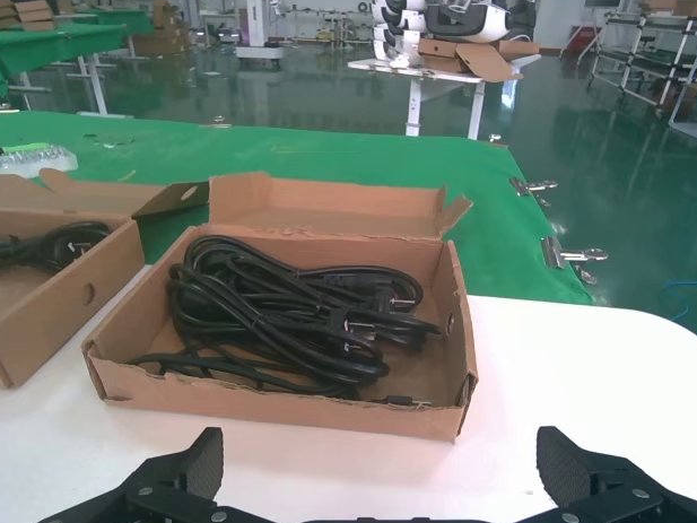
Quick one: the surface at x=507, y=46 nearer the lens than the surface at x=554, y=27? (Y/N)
Y

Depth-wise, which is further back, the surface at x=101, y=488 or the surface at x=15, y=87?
the surface at x=15, y=87

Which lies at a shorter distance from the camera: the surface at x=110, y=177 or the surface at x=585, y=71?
Closer: the surface at x=110, y=177

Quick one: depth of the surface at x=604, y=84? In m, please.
The surface at x=604, y=84 sits about 4.69 m away.

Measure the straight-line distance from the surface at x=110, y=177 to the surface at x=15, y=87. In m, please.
I get 3.98 m.

